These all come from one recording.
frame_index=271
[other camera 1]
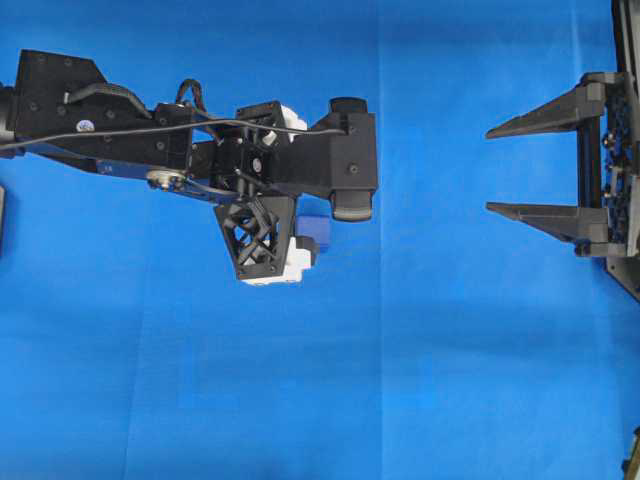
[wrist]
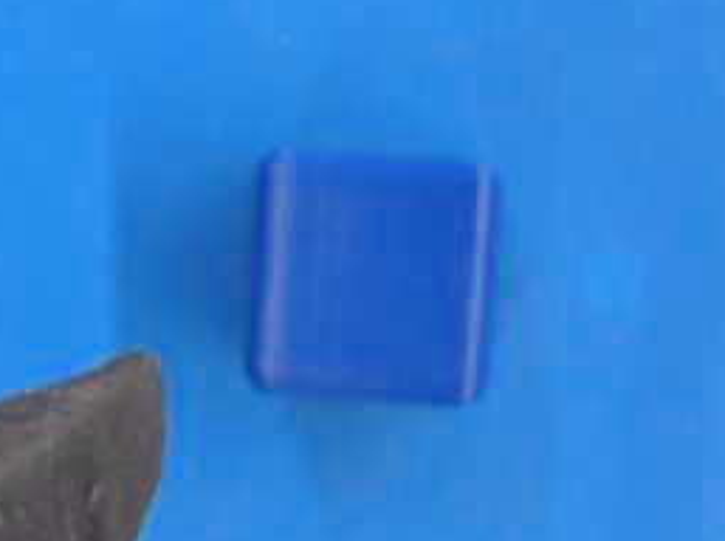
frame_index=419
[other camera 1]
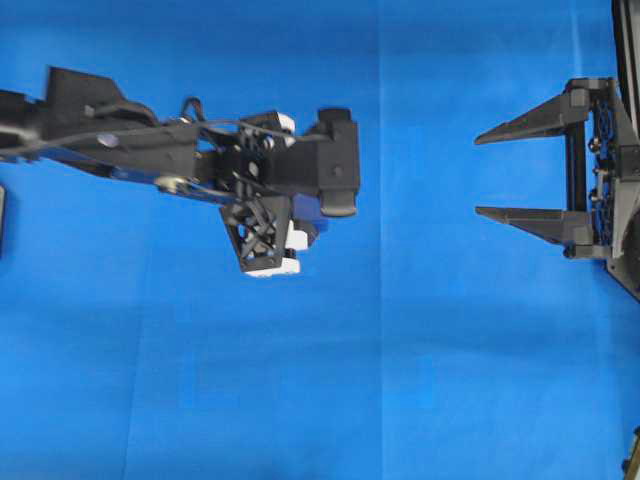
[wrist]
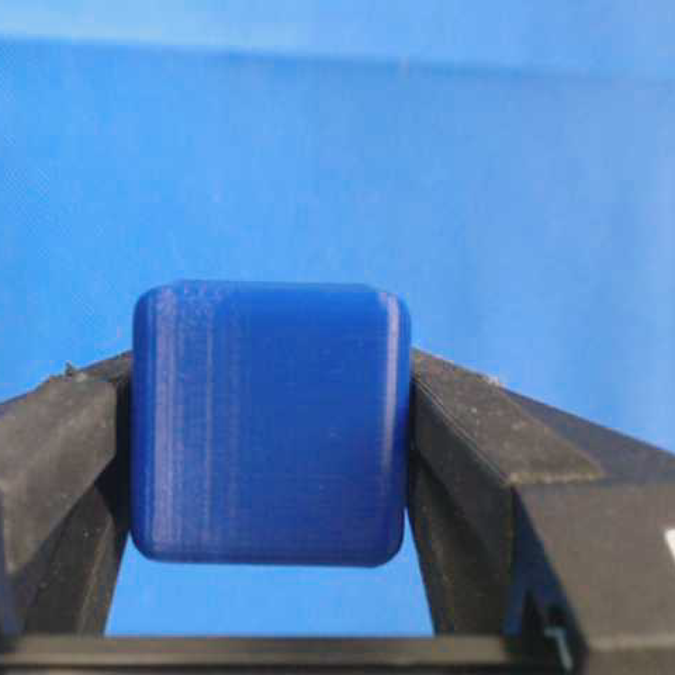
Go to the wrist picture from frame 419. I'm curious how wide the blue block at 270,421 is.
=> Best guess: 4.0 centimeters.
